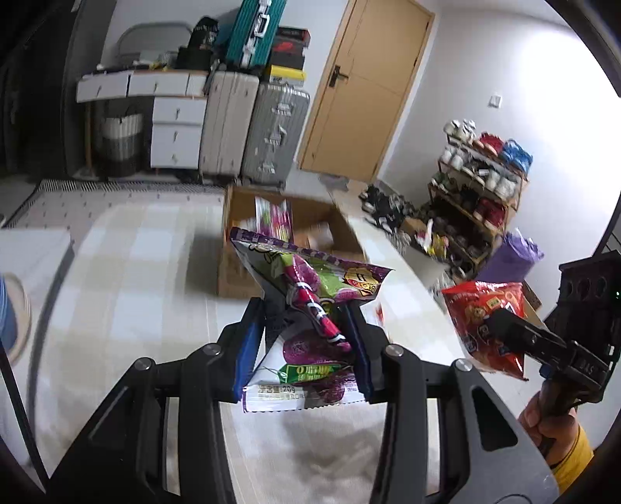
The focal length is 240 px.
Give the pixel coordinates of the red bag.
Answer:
(481, 322)

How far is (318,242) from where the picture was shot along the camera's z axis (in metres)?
0.48

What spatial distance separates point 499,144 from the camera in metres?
1.43

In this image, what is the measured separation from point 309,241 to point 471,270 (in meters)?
1.91

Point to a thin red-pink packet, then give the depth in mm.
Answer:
[314, 310], 98 mm

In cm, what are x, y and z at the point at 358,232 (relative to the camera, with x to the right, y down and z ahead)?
(13.5, -3.7, 62.4)

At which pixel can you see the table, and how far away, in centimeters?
(117, 295), 28.3 centimeters

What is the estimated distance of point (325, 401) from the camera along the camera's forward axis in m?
0.09

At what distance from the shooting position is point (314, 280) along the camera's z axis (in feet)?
0.39

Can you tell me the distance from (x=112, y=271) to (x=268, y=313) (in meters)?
0.39

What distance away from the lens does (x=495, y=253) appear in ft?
4.79

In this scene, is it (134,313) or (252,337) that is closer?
(252,337)

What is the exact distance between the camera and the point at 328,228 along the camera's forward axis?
50.3cm

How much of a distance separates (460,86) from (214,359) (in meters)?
3.14

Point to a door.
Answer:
(369, 85)

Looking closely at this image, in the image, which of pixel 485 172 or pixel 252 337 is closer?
pixel 252 337

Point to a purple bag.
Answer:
(311, 279)

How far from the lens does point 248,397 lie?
75mm

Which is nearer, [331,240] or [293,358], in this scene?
[293,358]

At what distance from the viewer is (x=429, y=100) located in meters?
2.31

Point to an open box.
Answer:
(272,233)

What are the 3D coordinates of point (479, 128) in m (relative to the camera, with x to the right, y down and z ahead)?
(1.789, -1.226, 1.759)

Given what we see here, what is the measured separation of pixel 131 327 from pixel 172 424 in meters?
0.15
